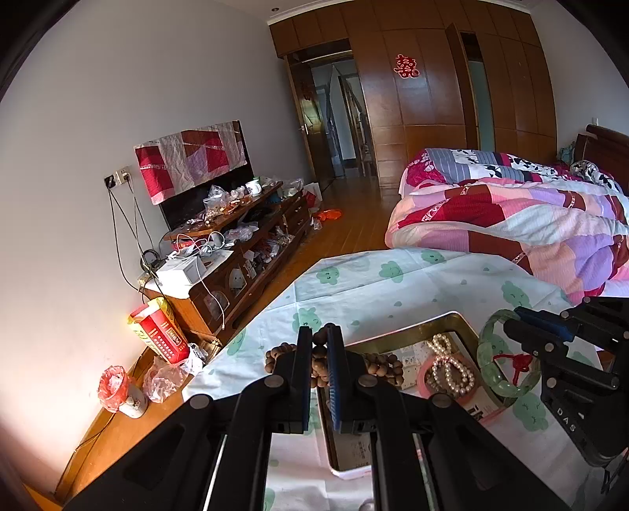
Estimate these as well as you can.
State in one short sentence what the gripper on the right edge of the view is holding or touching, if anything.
The black gripper on the right appears to be holding a pale green ring-shaped bangle.
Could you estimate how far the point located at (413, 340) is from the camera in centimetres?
29.8 cm
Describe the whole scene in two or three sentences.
This is a bedroom with a wooden floor, wood-panelled wall and an open doorway at the back. A bed with colourful bedding is on the right, and a cluttered wooden stand with a cloth-draped TV is along the left wall. In the foreground, black robotic grippers are over a cloth-covered surface with a tray of beaded jewellery.
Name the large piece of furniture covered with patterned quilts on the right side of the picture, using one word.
Bed
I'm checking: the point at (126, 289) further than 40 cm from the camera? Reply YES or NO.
YES
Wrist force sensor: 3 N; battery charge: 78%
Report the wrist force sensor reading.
3 N
